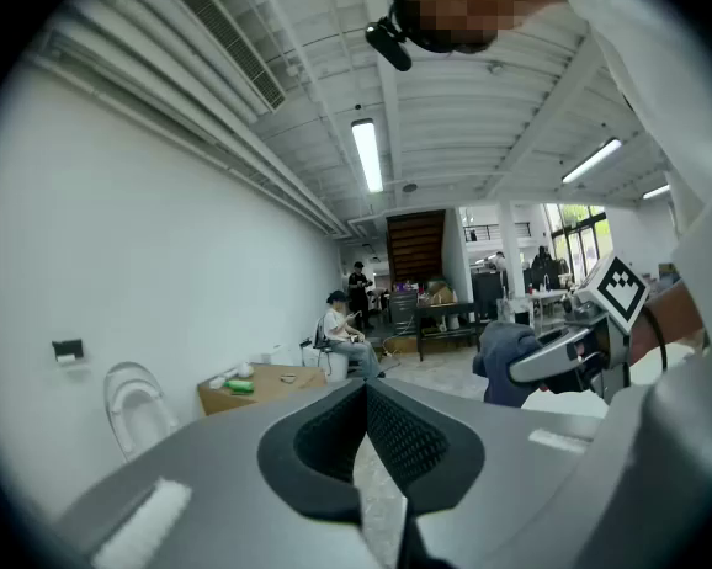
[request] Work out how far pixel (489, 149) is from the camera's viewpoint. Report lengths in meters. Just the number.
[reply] 1.83
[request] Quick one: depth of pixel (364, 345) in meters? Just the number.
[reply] 2.27
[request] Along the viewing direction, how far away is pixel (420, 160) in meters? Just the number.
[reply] 2.19
